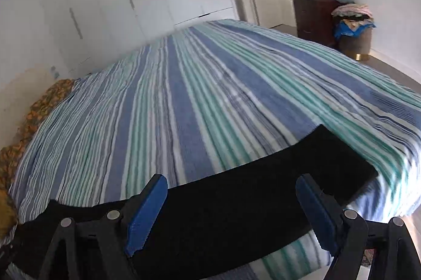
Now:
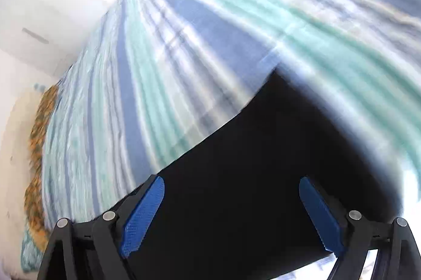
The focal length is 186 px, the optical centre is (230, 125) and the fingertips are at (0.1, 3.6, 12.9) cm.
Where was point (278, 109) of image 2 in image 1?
[316, 146]
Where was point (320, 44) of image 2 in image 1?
[338, 122]
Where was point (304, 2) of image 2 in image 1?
[331, 99]
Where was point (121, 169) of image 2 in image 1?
[170, 168]
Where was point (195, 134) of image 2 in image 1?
[256, 155]
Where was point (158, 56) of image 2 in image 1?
[223, 102]
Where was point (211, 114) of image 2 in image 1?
[270, 145]
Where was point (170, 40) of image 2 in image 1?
[235, 95]
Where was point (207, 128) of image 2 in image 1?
[266, 152]
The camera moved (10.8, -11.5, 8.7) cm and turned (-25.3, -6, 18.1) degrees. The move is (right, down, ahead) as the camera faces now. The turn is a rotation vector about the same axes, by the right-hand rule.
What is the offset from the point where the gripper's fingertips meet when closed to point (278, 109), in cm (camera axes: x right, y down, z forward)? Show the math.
Same point in image 1: (316, 146)
Lens distortion: small
With the camera's turn undone = (316, 146) rotated by (25.3, 6, -18.1) degrees = (338, 25)
Disparity in y = 25 - 109 = -84 px
Pixels from centre = 25 - 125 = -100 px
Depth = (focal length · move down - pixels from centre · move ahead) / disparity = (186 · (-11.5) - (-100) · 8.7) / (-84) = (-2139 - (-870)) / (-84) = -1269 / (-84) = 15.1 cm
Right of the camera = (x - centre x) · depth / focal length = (278 - 230) · 15.1 / 186 = 3.9 cm
Down from the camera = (y - centre y) · depth / focal length = (109 - 125) · 15.1 / 186 = -1.3 cm
Offset = (right, down, depth) - fingertips = (3.9, -1.3, 15.1) - (0.1, 3.6, 12.9) = (3.8, -4.9, 2.2) cm
Would closing now pinch that exact spot? no
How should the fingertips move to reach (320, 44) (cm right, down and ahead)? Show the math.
Same point in image 1: (338, 122)
Lens distortion: large, but it mostly cancels out here
With the camera's turn undone = (338, 122) rotated by (25.3, 6, -18.1) degrees = (365, -18)
Disparity in y = -18 - 44 = -62 px
Pixels from centre = -18 - 125 = -143 px
Depth = (focal length · move down - pixels from centre · move ahead) / disparity = (186 · (-11.5) - (-143) · 8.7) / (-62) = (-2139 - (-1244.1)) / (-62) = -894.9 / (-62) = 14.4 cm
Right of the camera ≈ 8.2 cm
Down from the camera ≈ -7.4 cm
Offset = (right, down, depth) - fingertips = (8.2, -7.4, 14.4) - (0.1, 3.6, 12.9) = (8.1, -11.0, 1.5) cm
Would closing now pinch that exact spot? no
